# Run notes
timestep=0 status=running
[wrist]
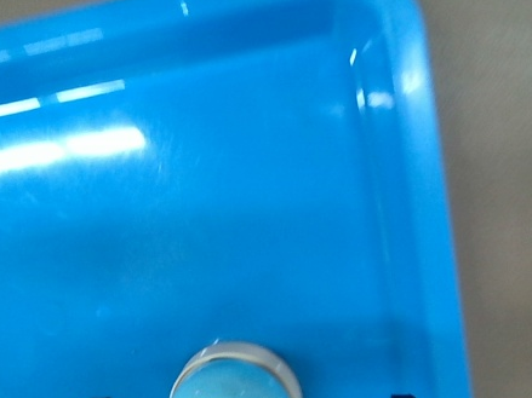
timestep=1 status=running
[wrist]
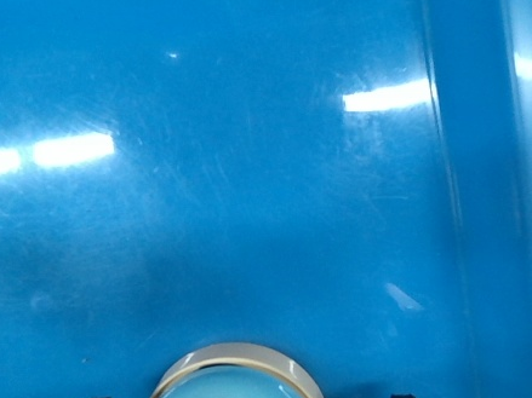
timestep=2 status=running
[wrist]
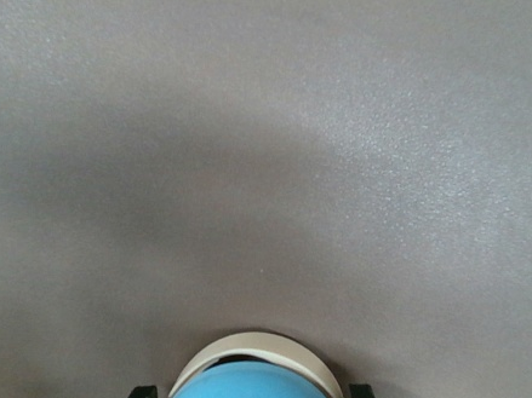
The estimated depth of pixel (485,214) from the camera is 5.9 inches.
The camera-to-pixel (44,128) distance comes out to 6.1 inches.
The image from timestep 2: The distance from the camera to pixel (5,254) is 6.2 inches.
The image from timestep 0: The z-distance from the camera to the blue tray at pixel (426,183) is 7.2 inches.
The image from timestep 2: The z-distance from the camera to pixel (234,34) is 5.9 inches.
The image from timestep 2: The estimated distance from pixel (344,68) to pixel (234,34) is 1.4 inches.
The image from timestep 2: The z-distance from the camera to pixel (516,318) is 5.9 inches.
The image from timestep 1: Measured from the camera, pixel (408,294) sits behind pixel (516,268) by 1.0 inches.
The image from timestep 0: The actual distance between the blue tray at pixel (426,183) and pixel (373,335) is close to 3.2 inches.
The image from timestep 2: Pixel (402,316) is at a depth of 6.0 inches.
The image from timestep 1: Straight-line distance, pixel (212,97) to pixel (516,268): 4.2 inches.
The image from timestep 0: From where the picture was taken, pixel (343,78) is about 8.2 inches away.
